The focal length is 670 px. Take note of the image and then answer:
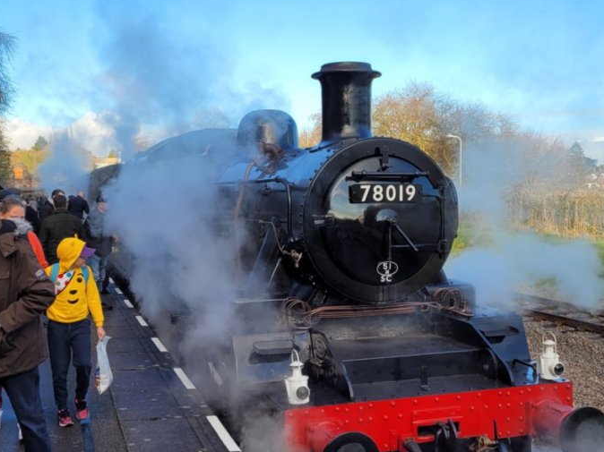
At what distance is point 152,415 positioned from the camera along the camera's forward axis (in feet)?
16.0

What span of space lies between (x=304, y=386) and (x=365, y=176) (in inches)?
57.2

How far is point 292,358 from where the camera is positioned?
12.3ft

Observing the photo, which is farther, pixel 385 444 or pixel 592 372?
pixel 592 372

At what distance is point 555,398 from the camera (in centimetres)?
379

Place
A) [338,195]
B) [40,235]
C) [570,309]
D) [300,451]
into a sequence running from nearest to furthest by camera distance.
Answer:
[300,451] < [338,195] < [40,235] < [570,309]

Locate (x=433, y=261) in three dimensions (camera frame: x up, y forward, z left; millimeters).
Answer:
(-242, 4523, -888)

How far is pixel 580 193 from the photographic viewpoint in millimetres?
14300

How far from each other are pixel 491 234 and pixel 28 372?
220 inches

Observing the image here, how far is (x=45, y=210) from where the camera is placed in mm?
10388

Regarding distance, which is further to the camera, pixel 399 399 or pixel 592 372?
pixel 592 372

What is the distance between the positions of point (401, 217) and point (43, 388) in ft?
11.0

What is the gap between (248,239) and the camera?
17.7ft

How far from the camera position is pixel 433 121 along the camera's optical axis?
21.8 m

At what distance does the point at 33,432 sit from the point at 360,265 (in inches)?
82.4

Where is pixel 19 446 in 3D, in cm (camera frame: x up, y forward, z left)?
(-137, 427, 175)

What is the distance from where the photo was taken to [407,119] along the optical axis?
2236 cm

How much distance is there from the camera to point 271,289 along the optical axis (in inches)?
184

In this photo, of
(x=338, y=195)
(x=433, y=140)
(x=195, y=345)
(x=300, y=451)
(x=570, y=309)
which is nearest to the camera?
(x=300, y=451)

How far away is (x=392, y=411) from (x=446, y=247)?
1.39 metres

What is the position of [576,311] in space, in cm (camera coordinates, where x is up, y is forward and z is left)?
(-126, 971, -402)

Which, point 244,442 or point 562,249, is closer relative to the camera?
point 244,442

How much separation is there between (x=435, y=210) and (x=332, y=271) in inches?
33.4
